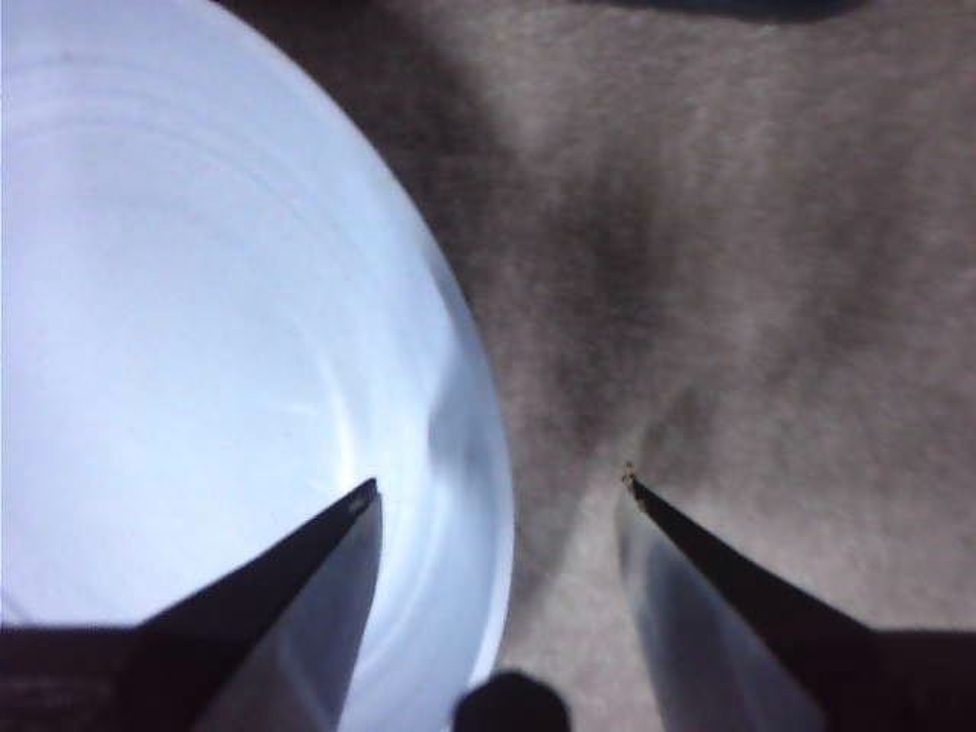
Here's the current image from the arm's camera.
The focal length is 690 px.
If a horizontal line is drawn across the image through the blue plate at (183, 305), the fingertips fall below it.
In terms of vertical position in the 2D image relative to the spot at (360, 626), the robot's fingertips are further up.
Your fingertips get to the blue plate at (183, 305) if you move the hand 7.0 cm left, 3.0 cm up and 4.1 cm forward.
